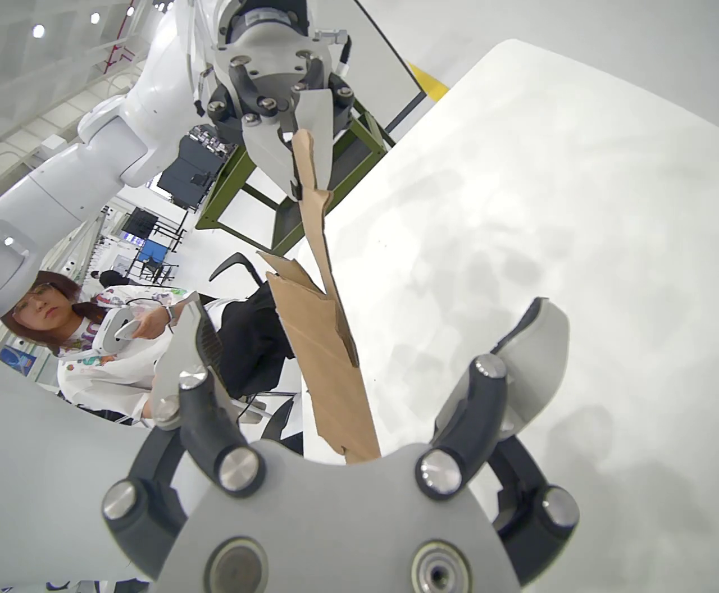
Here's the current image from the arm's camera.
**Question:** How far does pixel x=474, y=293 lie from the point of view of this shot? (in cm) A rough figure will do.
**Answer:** 31

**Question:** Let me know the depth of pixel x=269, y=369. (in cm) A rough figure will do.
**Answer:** 77

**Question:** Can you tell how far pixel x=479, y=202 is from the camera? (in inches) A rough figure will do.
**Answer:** 13

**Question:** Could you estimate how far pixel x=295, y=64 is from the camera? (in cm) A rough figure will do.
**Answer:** 15

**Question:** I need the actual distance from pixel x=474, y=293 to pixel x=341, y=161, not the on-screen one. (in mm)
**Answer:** 975

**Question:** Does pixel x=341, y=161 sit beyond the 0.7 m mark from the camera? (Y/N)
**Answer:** Y

